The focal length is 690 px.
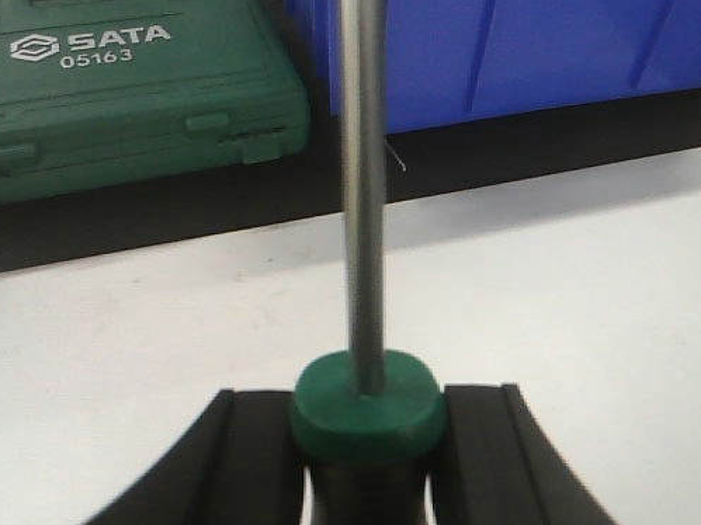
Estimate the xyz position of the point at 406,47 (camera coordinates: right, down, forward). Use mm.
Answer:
(51, -195, 626)

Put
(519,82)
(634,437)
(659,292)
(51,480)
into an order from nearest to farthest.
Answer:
(51,480)
(634,437)
(659,292)
(519,82)

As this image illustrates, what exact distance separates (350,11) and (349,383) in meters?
0.058

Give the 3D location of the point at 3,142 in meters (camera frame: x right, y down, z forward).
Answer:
(-0.277, -0.096, 0.566)

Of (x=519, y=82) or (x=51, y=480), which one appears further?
(x=519, y=82)

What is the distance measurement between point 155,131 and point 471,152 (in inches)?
12.21

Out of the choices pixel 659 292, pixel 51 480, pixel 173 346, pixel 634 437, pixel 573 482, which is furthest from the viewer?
pixel 659 292

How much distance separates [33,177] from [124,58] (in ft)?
0.454

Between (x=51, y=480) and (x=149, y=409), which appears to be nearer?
(x=51, y=480)

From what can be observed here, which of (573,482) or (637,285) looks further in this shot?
(637,285)

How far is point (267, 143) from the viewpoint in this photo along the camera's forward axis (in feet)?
2.113

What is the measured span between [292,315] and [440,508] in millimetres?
500

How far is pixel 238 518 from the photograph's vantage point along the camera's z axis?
80 mm

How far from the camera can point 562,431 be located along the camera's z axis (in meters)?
0.520

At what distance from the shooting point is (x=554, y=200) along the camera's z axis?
0.700m

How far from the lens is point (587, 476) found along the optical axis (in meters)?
0.495

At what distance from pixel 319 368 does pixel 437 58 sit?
1.874 ft

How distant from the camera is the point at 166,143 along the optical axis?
2.011 feet

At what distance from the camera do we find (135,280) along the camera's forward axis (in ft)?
1.999

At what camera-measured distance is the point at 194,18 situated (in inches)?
27.25

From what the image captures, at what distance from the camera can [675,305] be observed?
610 mm

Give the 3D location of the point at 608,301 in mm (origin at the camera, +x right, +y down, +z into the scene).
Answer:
(229, 34, 611)

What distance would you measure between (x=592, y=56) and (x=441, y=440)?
67.3 centimetres
